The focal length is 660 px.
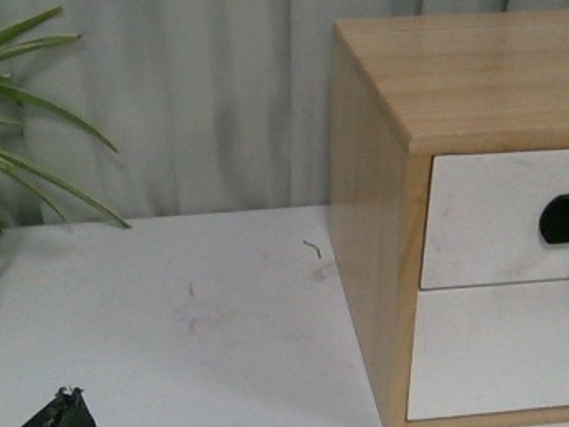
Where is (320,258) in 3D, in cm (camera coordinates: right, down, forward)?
(3.4, 4.3, 62.5)

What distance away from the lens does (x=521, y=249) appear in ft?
1.19

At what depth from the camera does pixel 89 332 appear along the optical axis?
0.53 meters

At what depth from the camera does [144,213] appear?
0.68 metres

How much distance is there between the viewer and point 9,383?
0.48 m

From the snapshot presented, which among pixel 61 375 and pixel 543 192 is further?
pixel 61 375

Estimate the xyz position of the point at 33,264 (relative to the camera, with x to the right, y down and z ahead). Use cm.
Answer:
(-23.5, 4.8, 61.1)

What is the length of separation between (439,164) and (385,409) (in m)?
0.18

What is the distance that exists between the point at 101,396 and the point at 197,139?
10.89 inches

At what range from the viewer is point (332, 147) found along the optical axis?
1.984ft

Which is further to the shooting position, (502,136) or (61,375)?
(61,375)

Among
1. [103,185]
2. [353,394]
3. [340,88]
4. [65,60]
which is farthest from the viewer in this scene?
[103,185]

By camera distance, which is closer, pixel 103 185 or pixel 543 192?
pixel 543 192

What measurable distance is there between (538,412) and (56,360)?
350 millimetres

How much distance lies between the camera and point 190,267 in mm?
611

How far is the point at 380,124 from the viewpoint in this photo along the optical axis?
1.268 ft

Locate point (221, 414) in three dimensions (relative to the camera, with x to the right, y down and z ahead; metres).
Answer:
(-0.043, 0.139, 0.448)

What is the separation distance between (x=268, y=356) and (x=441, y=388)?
0.14 metres

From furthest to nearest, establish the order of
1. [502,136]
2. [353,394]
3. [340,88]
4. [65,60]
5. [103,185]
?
[103,185] > [65,60] > [340,88] > [353,394] > [502,136]

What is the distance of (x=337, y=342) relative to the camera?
1.695ft

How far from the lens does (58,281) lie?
0.59 meters

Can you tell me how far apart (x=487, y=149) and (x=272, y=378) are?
9.44 inches

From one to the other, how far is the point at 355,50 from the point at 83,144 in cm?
29.4
